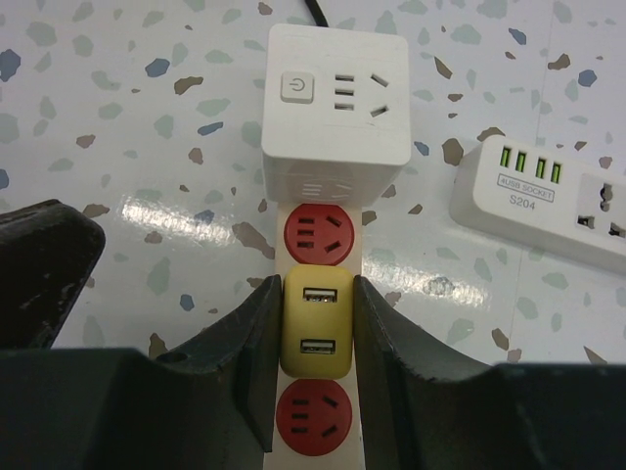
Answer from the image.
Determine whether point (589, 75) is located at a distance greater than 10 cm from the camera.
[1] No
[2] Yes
[2] Yes
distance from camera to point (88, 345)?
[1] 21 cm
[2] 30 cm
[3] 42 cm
[1] 21 cm
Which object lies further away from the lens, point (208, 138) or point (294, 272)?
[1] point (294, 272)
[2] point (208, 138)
[2] point (208, 138)
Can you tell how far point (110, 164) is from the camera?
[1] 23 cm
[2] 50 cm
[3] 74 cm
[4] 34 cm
[1] 23 cm
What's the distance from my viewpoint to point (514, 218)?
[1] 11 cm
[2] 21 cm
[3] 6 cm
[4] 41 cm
[2] 21 cm
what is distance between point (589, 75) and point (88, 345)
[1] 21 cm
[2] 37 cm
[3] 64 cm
[2] 37 cm
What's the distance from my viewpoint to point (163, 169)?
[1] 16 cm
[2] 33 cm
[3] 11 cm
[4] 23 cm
[4] 23 cm
